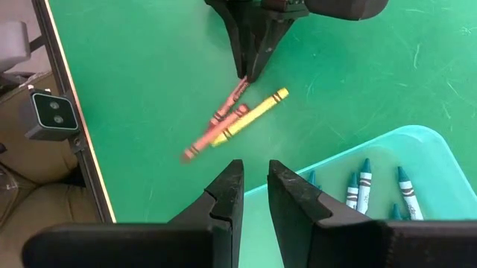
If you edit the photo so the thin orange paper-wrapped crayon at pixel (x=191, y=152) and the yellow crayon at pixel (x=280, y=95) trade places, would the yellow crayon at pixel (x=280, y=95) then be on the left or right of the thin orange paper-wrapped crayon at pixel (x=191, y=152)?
left
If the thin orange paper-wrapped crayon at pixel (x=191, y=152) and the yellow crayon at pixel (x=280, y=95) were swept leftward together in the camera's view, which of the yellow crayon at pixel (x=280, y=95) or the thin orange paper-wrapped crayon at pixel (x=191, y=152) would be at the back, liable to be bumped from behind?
the yellow crayon
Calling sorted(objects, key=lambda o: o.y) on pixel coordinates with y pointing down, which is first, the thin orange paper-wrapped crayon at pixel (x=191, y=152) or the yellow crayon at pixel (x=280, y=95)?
the yellow crayon
